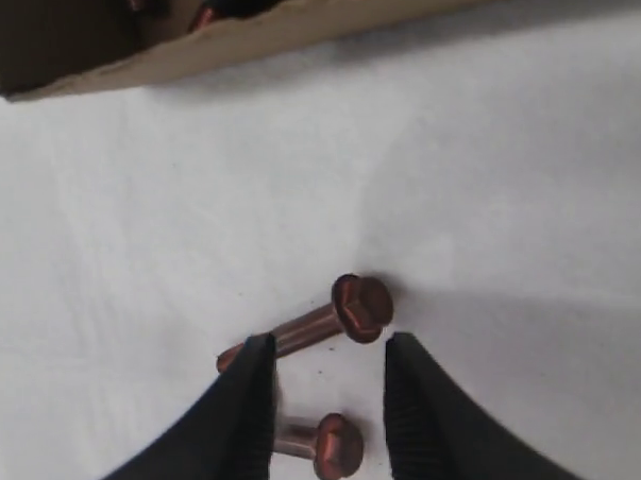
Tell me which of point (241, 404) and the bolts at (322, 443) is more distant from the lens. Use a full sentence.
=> Of point (241, 404) and the bolts at (322, 443), the one with the larger depth is the bolts at (322, 443).
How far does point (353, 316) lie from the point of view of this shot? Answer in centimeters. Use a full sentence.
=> Relative to the camera, point (353, 316) sits at a depth of 14.5 cm.
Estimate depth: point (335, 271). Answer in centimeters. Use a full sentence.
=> Point (335, 271) has a depth from the camera of 16.1 cm.
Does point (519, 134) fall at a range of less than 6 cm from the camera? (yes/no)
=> no
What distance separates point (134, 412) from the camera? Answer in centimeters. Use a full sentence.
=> The depth of point (134, 412) is 22.8 cm.
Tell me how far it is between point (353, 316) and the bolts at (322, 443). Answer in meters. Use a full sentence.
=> The distance of point (353, 316) from the bolts at (322, 443) is about 0.047 m.
